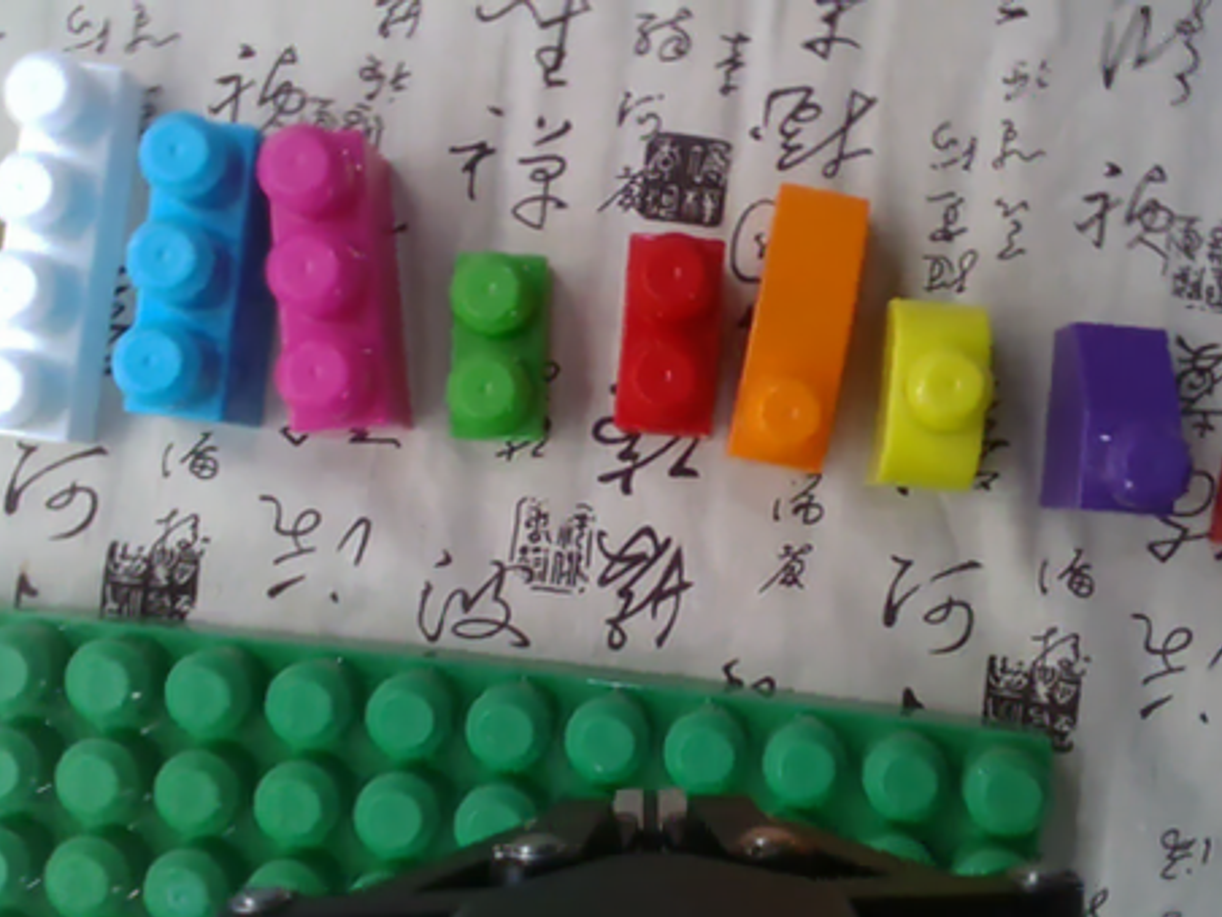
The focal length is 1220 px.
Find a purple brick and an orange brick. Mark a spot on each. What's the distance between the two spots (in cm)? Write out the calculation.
Purple brick: pixel (1117, 463), depth ≈ 36.9 cm
Orange brick: pixel (812, 271), depth ≈ 38.9 cm
Difference across the image ≈ 10.9 cm
Depth difference = 38.9 - 36.9 = 2.0 cm
Total distance = sqrt(difference across the image^2 + depth difference^2) = sqrt(10.9^2 + 2.0^2) = 11.1 cm
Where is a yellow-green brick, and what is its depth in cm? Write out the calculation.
Pixel: (939, 388)
Edges: (925, 488), (944, 303)
Size in pixels = sqrt((944 - 925)^2 + (488 - 303)^2) = 186 px
True size ≈ 6.0 cm
Depth = focal length * true size / size in pixels = 1220 * 6.0 / 186 = 39.4 cm
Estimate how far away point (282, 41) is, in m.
0.419
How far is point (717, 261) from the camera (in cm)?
37.6
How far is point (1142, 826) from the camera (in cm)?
41.6
